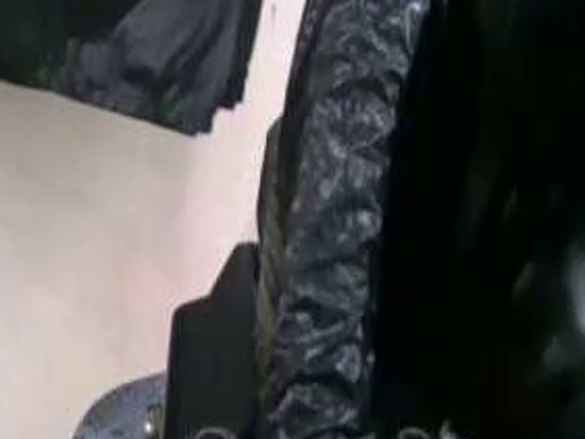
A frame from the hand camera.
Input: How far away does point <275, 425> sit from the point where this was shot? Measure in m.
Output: 0.092 m
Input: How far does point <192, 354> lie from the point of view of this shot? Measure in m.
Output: 0.116 m
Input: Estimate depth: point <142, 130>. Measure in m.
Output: 0.426 m
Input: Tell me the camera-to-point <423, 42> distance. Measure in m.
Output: 0.111 m
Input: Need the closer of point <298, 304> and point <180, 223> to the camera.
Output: point <298, 304>
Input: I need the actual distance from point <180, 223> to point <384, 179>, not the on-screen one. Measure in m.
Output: 0.365 m
